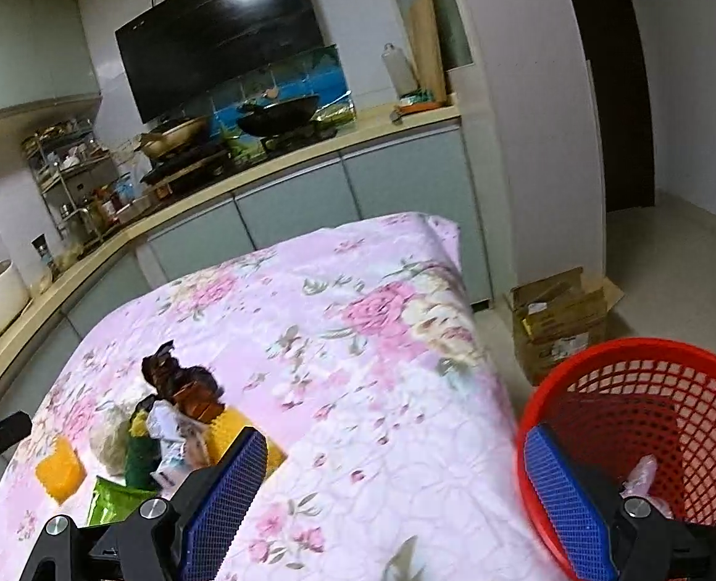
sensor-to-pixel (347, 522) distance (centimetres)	17.6
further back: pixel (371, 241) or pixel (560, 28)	pixel (560, 28)
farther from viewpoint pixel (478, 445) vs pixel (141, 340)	pixel (141, 340)
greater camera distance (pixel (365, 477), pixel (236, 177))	pixel (236, 177)
